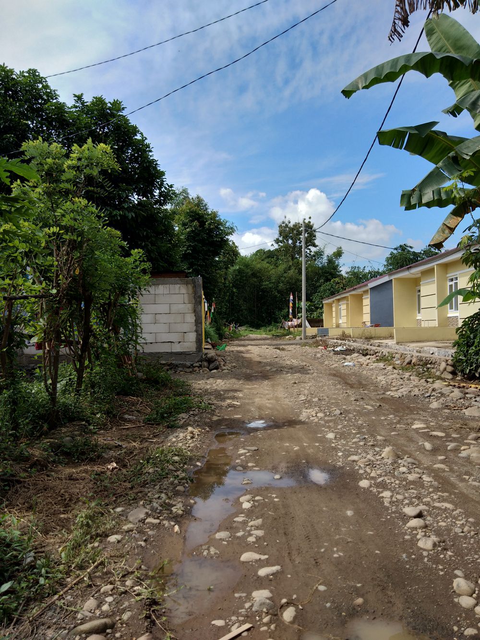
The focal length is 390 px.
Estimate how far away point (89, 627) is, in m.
1.730
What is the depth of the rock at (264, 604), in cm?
187.9
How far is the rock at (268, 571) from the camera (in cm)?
215.0
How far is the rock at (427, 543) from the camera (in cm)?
232.6
